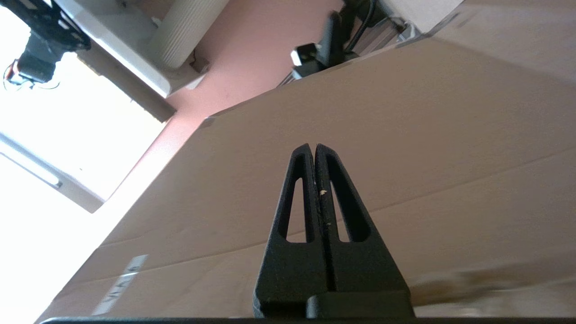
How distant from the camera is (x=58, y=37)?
825 millimetres

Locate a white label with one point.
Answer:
(121,285)

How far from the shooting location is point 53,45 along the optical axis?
0.811 m
